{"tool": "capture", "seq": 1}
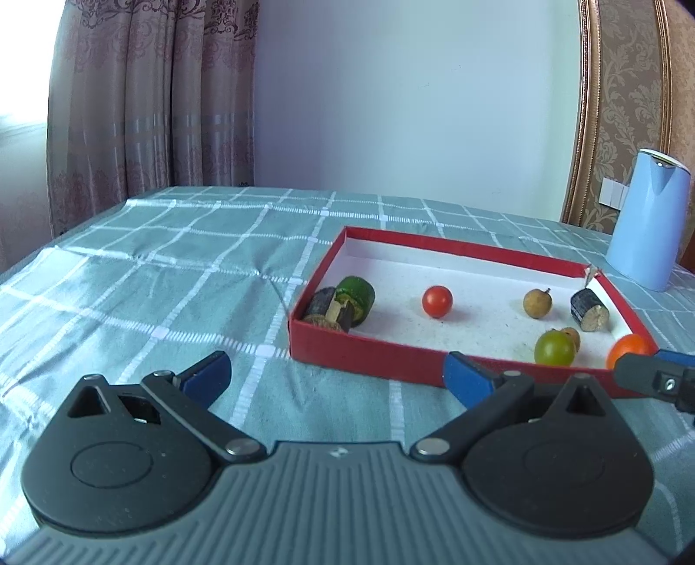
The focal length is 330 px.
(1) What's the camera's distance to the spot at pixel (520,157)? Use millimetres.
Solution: 934 mm
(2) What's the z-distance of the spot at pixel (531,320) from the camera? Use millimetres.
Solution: 266 mm
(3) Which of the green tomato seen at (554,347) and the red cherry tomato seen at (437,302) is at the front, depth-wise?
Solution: the green tomato
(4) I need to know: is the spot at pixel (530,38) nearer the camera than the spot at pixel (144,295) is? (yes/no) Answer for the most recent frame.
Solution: no
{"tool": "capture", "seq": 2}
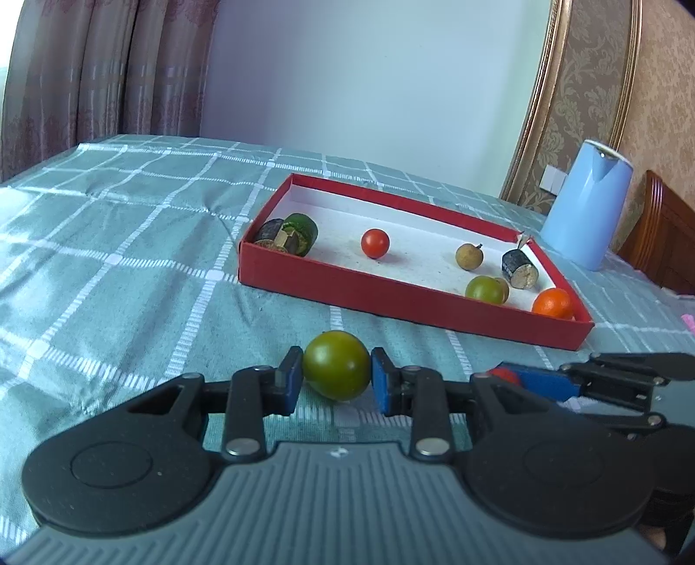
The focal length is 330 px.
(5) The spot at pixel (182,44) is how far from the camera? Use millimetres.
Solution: 861 mm
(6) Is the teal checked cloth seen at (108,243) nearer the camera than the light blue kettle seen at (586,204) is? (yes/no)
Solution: yes
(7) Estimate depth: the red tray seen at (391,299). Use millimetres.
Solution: 217 mm
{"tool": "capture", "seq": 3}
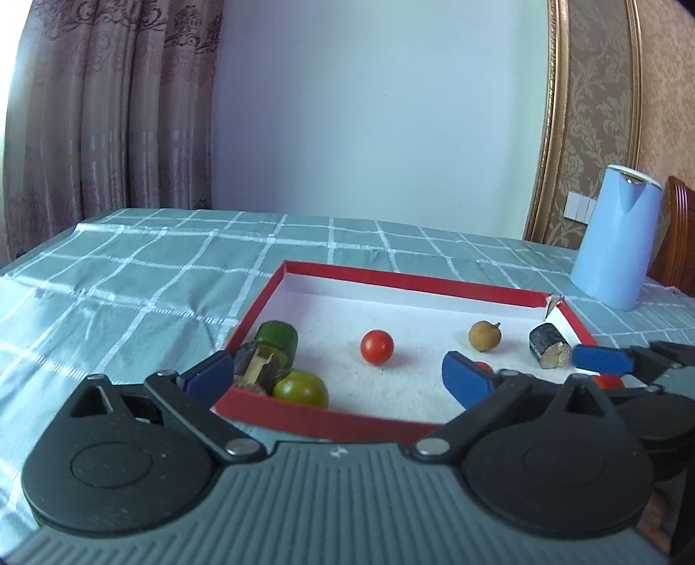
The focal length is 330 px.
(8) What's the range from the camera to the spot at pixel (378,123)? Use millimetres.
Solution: 1015 mm
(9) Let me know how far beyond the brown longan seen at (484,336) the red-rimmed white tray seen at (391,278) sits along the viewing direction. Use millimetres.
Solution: 68 mm
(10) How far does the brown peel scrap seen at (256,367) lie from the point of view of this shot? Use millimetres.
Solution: 188 mm
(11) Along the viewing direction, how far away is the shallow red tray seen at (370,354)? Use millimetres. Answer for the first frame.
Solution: 192 mm
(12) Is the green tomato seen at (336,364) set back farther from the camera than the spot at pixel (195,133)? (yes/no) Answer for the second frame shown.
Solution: no
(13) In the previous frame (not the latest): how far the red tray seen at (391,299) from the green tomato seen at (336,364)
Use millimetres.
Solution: 92 mm
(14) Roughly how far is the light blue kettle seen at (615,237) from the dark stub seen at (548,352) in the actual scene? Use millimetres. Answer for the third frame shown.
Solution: 326 mm
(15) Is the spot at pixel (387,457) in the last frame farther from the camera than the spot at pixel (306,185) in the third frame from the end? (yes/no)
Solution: no
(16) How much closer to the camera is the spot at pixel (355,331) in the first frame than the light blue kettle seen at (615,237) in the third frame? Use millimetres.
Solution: 137 mm
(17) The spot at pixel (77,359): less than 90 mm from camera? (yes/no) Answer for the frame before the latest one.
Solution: no
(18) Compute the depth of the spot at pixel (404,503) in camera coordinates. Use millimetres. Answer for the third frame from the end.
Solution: 44 mm
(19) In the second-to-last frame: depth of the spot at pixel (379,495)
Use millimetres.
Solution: 47 mm
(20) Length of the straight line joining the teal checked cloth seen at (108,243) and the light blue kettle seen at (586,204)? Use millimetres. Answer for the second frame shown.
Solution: 689 mm
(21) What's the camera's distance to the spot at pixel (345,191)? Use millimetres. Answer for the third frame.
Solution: 1136 mm
